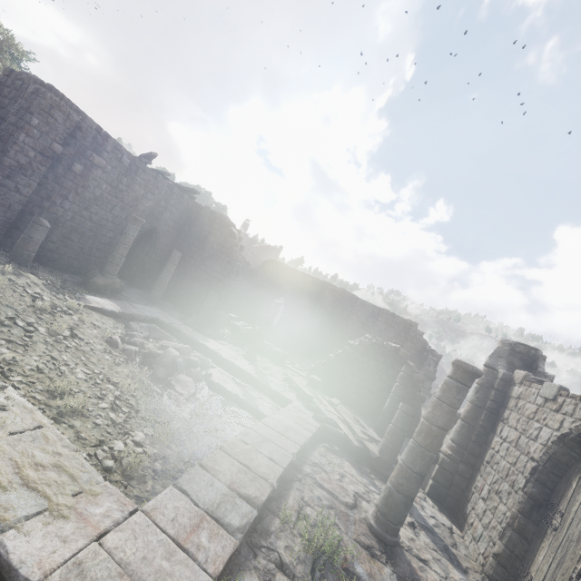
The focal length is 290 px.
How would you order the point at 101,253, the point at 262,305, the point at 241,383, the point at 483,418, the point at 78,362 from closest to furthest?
1. the point at 78,362
2. the point at 483,418
3. the point at 241,383
4. the point at 101,253
5. the point at 262,305

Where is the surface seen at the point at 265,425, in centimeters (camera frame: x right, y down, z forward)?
(-64, 347, 747)

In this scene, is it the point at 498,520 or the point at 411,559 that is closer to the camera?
the point at 411,559

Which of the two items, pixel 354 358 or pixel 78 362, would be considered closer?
pixel 78 362

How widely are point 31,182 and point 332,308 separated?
70.3 feet

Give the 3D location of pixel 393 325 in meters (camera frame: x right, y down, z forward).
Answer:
(8.85, 3.00, 24.95)

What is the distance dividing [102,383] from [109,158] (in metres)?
12.6

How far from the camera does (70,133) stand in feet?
40.5

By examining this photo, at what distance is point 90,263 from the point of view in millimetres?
15664

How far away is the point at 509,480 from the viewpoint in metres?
7.11

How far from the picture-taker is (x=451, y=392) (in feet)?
19.8

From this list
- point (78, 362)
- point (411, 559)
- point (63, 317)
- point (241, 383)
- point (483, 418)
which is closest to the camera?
point (411, 559)

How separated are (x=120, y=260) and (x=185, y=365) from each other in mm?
7237

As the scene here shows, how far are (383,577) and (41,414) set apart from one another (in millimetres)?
6132

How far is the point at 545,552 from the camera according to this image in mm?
5609

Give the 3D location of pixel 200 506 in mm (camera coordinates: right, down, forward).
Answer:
(-1287, 3073, 4141)

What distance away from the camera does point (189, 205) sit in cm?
2022

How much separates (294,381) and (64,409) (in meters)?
8.49

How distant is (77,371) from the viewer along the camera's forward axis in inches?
242

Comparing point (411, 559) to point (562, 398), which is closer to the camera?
point (411, 559)

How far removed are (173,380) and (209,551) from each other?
548 cm

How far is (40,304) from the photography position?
7.46 m

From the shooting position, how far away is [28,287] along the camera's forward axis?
8.13 metres
